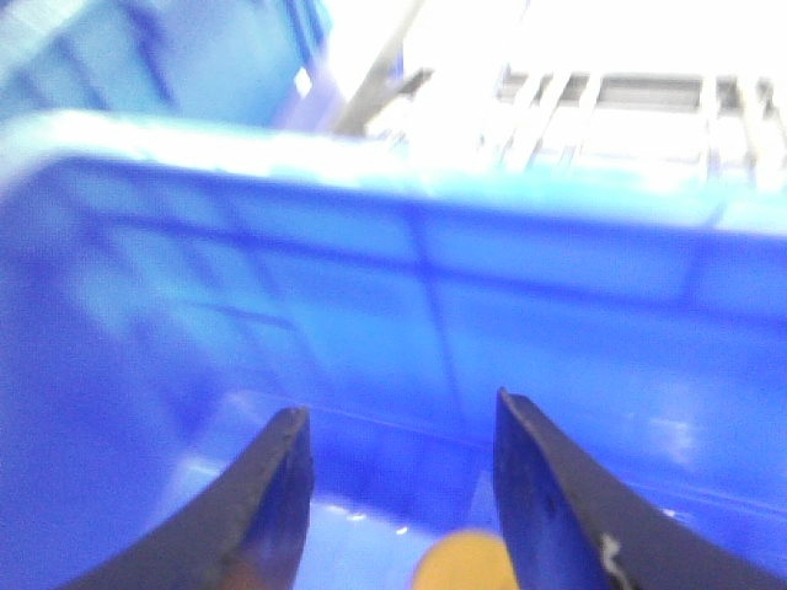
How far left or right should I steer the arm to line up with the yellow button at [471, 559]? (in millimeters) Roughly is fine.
22 mm to the right.
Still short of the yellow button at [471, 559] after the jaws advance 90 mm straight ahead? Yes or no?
No.
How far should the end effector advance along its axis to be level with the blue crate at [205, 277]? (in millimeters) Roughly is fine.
138 mm.
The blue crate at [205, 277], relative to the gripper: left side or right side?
Left.
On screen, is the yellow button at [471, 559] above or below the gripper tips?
Below.
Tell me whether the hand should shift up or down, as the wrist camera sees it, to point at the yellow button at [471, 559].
Down.
